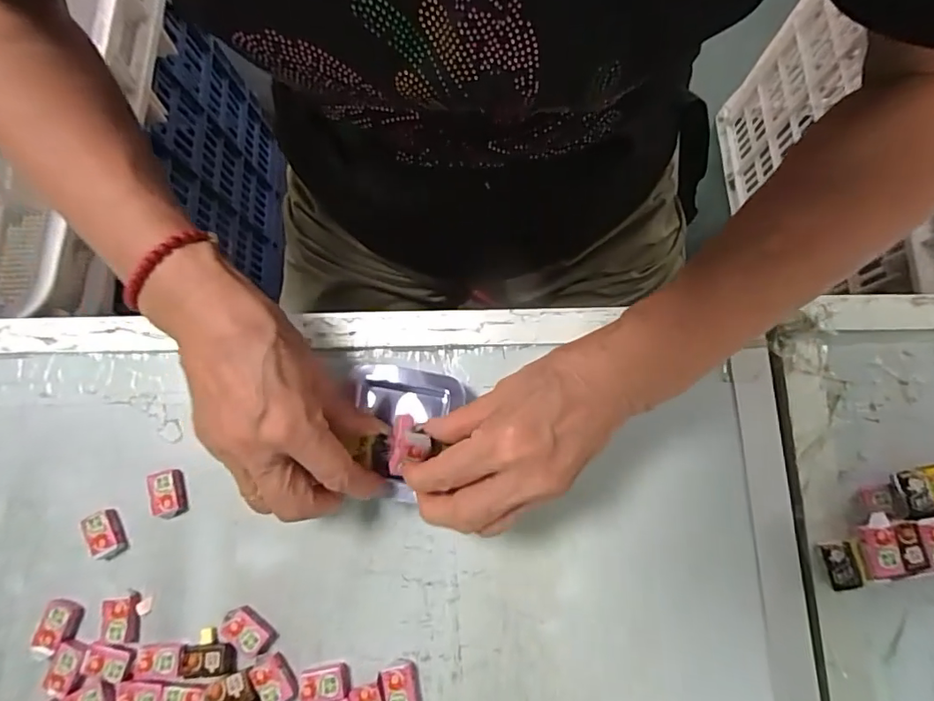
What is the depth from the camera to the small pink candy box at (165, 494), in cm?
32.1
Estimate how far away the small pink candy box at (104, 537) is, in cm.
31.5
